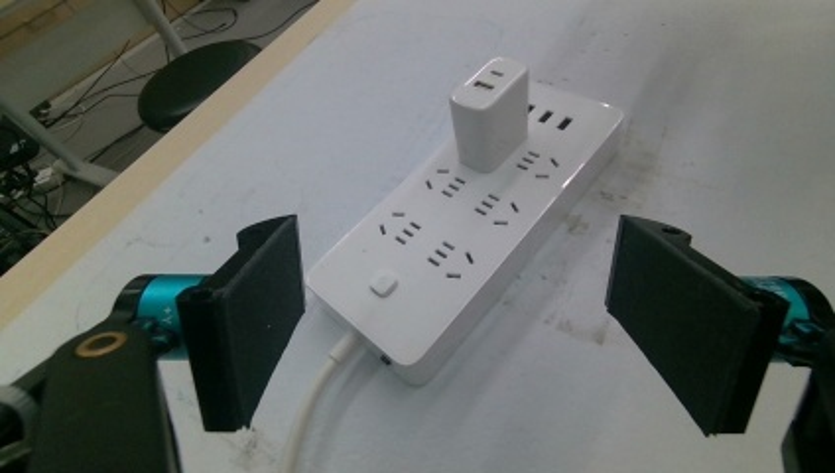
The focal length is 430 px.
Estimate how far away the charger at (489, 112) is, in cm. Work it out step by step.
Actual size: about 6.4 cm
Opposite edges: (489, 62), (489, 172)
Size in the image = 172 - 62 = 110 px
Distance = focal length * actual size / size in the image = 430 * 6.4 / 110 = 25.0 cm
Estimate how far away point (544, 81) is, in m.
0.36
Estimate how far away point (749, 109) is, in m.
0.29
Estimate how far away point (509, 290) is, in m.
0.24
